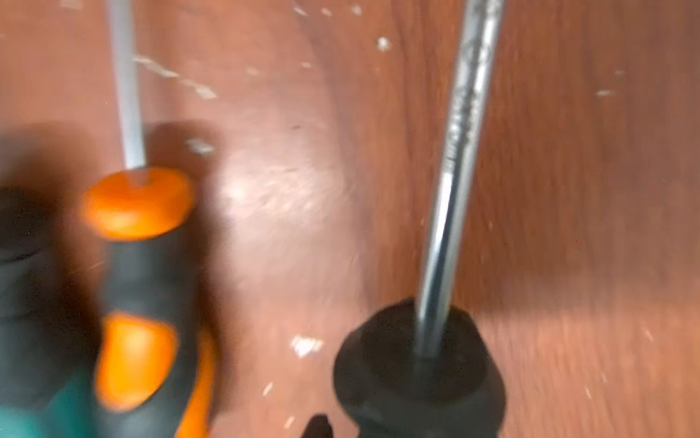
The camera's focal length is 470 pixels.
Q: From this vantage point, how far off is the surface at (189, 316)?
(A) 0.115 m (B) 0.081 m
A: (A)
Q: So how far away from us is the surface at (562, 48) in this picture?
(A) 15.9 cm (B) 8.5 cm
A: (B)
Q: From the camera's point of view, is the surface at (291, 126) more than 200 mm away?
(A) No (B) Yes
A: (A)
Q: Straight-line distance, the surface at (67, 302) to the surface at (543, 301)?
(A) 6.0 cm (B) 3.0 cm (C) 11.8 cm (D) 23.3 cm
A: (C)
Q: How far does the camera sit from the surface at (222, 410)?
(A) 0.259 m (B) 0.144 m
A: (B)
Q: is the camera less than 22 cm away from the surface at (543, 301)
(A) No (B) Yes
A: (B)
